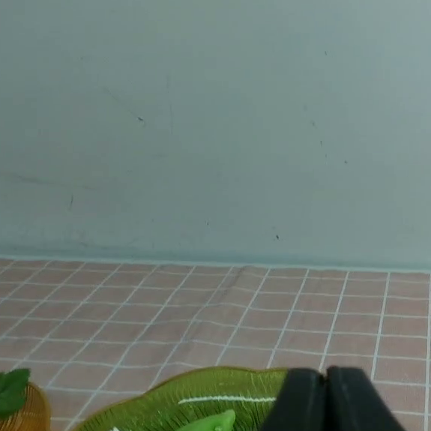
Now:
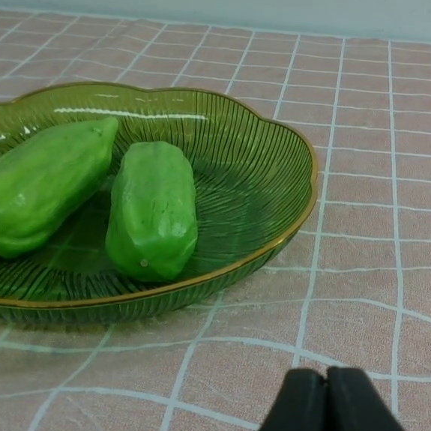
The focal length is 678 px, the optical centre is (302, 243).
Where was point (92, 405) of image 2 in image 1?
out of view
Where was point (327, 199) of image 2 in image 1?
out of view
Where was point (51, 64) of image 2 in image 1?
[172, 324]
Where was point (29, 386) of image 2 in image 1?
out of view
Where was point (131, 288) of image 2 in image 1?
out of view
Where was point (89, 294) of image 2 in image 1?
out of view
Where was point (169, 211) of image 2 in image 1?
out of view
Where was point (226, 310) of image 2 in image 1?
out of view
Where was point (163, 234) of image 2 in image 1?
out of view
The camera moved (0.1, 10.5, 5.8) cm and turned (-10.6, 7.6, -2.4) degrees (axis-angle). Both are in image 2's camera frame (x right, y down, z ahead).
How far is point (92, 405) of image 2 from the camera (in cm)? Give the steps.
Same point in image 1: out of view, so can't triangulate
Depth by eye ≈ 28.9 cm
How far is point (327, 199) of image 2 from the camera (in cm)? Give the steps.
Same point in image 1: out of view, so can't triangulate
Depth by eye ≈ 44.0 cm
